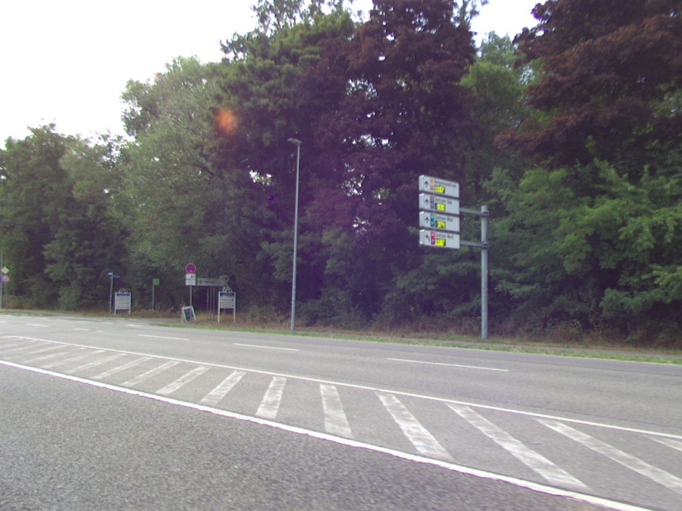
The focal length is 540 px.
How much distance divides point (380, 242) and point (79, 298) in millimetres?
30897

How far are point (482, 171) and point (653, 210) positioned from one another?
656 inches

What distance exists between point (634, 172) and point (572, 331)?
5924mm

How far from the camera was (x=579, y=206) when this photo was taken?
17.9 metres

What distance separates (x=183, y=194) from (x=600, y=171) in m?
21.5

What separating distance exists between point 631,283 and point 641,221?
5.97ft

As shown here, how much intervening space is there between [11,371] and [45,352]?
454 cm

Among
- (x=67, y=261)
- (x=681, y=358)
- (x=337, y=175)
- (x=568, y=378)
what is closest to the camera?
(x=568, y=378)

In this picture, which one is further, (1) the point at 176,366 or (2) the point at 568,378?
(1) the point at 176,366

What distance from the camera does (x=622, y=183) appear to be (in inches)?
631

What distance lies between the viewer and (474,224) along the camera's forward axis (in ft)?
67.5

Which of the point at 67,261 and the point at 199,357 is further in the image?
the point at 67,261

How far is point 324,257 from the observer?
1064 inches

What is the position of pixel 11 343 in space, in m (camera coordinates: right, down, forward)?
(-10.84, 2.83, 17.97)

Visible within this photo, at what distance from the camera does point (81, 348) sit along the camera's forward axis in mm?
15696

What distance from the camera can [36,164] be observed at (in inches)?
1865

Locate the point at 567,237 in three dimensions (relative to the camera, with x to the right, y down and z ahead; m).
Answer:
(6.95, -0.54, 16.65)

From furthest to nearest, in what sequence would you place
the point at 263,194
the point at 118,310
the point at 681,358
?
the point at 118,310 > the point at 263,194 > the point at 681,358

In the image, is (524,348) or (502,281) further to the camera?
(502,281)

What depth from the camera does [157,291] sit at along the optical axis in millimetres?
46482

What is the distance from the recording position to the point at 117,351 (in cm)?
1484

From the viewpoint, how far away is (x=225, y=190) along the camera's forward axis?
29.4 m

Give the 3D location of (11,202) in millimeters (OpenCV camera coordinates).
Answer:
(-30677, -4721, 51372)
